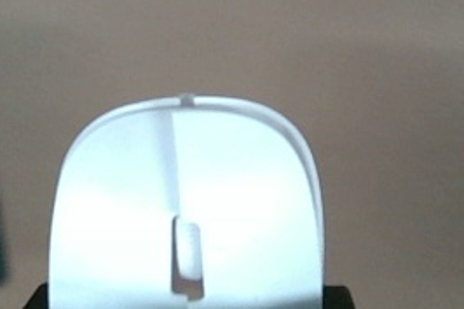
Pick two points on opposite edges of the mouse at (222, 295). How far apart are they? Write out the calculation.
True size ~ 5.6 cm
Endpoints: (49, 295), (321, 295)
Size in the image = 321 - 49 = 272 px
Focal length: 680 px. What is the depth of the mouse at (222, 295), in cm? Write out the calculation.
Distance from the camera = focal length * true size / size in the image = 680 * 5.6 / 272 = 14.0 cm
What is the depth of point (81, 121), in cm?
33.2
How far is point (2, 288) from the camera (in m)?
0.353
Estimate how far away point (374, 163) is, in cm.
33.2
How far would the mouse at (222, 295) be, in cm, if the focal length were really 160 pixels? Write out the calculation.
Distance from the camera = focal length * true size / size in the image = 160 * 5.6 / 272 = 3.3 cm
